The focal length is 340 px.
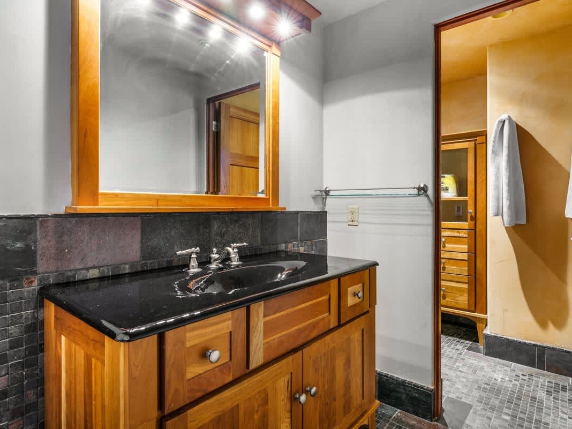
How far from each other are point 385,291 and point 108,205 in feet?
4.56

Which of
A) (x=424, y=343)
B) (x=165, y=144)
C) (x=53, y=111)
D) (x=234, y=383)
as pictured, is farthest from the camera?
(x=424, y=343)

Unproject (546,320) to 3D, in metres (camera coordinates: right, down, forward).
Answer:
(1.69, 0.69, 2.16)

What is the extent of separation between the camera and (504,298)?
2.30 metres

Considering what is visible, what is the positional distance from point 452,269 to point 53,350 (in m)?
2.73

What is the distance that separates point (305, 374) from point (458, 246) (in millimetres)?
2154

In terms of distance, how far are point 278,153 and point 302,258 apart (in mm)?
571

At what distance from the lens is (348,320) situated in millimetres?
1304

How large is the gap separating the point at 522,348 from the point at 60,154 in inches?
108

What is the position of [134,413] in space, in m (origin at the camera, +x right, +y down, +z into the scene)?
(-0.31, 0.40, 0.70)

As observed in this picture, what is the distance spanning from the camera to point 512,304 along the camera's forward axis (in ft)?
7.43

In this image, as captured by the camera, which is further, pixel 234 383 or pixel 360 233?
pixel 360 233

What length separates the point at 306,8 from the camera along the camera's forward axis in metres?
1.62

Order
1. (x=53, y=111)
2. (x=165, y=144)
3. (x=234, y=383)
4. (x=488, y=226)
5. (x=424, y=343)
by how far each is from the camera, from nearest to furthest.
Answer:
(x=234, y=383)
(x=53, y=111)
(x=165, y=144)
(x=424, y=343)
(x=488, y=226)

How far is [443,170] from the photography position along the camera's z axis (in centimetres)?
301

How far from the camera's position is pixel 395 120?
1.77 m

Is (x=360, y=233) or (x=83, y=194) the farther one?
(x=360, y=233)

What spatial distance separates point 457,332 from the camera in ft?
9.17

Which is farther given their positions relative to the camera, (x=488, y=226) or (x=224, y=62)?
(x=488, y=226)

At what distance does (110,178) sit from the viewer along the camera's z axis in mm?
1160

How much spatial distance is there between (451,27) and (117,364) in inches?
77.0

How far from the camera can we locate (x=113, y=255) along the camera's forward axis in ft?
3.83

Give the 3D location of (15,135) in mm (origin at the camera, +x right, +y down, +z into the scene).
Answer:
(-759, -223, 986)
